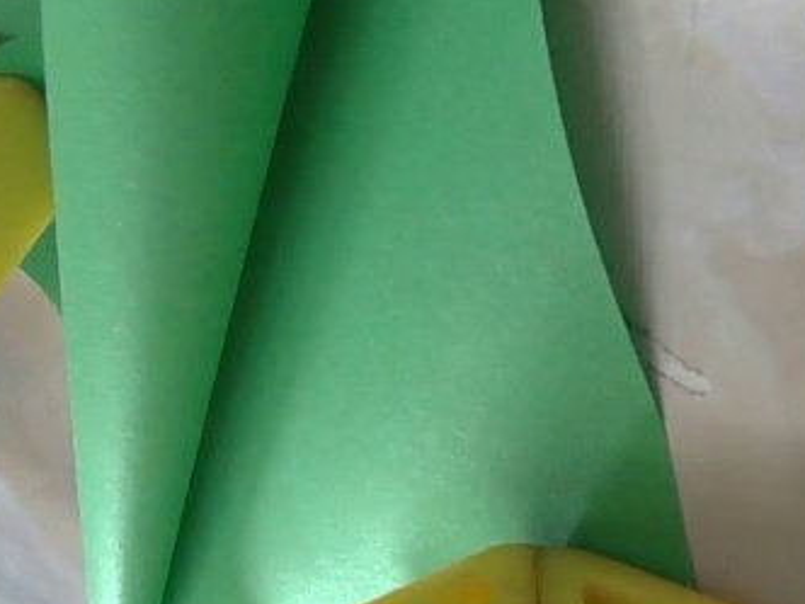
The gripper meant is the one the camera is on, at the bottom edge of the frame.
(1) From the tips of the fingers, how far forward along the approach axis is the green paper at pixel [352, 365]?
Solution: around 1.3 centimetres
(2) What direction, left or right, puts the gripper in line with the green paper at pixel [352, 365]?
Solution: left
